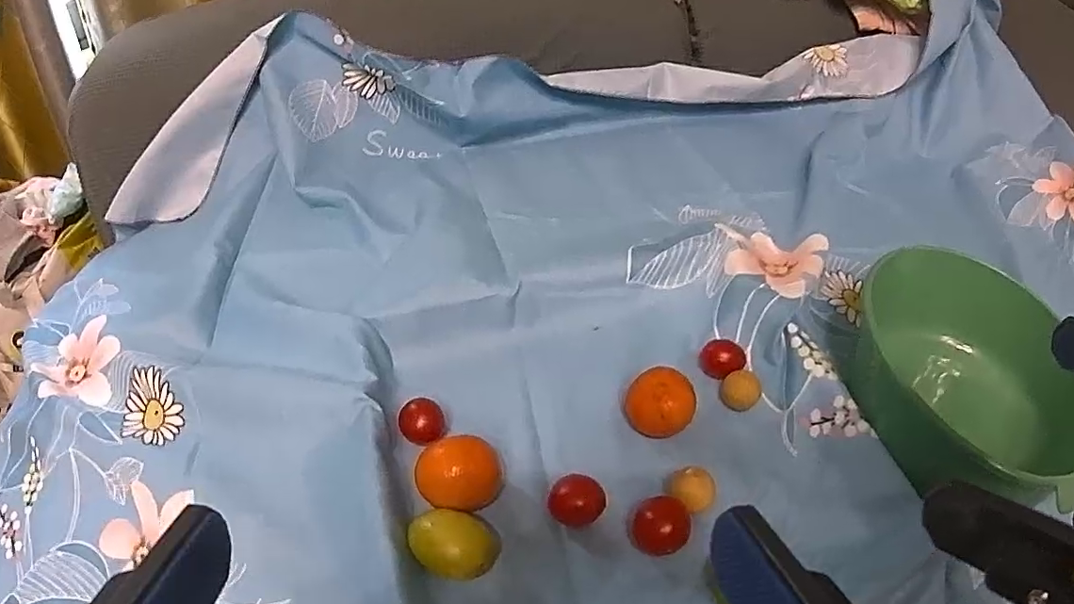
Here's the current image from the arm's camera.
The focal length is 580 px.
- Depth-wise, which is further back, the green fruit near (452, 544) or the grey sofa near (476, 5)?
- the grey sofa
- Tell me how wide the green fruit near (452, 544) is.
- about 4.7 cm
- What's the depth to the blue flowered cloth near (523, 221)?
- about 47.9 cm
